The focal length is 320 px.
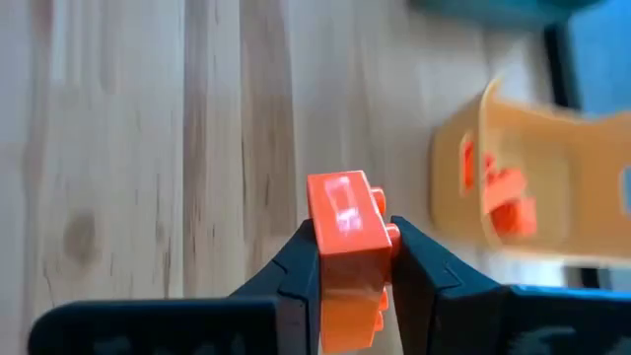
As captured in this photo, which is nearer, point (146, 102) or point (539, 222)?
point (146, 102)

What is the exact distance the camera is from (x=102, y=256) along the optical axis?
8.57 inches

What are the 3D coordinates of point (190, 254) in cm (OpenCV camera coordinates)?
(-9.6, 5.7, 23.6)

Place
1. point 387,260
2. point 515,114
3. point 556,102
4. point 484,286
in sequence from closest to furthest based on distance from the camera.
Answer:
point 484,286 → point 387,260 → point 515,114 → point 556,102

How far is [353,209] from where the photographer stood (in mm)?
99

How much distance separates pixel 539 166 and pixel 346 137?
236mm

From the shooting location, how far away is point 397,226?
9.4 cm

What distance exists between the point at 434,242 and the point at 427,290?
0.023m

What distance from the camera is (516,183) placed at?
1.014 feet

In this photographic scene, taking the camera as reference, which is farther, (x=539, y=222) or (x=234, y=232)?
(x=539, y=222)

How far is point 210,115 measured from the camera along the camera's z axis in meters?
0.256

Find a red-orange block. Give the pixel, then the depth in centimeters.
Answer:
(344, 222), 9.6 centimeters

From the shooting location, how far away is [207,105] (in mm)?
256

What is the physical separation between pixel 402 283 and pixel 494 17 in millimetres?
380

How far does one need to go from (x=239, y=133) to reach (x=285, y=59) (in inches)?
3.18

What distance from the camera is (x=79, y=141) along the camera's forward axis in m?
0.224

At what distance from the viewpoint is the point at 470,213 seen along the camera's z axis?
247 millimetres

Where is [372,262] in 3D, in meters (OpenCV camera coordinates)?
(0.015, 0.024, 0.092)
